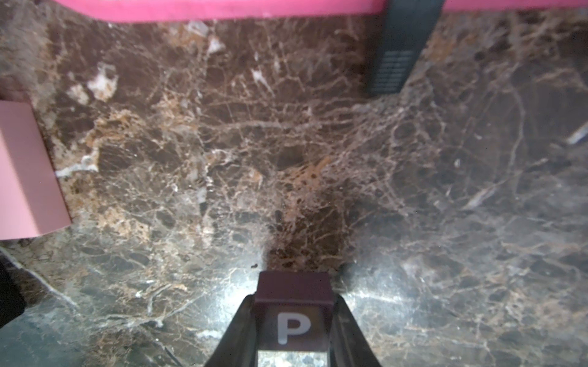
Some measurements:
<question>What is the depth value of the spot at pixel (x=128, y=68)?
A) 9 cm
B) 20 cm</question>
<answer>A)</answer>
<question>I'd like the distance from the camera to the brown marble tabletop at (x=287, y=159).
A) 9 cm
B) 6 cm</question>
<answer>A)</answer>
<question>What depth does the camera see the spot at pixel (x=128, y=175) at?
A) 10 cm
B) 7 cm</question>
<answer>A)</answer>
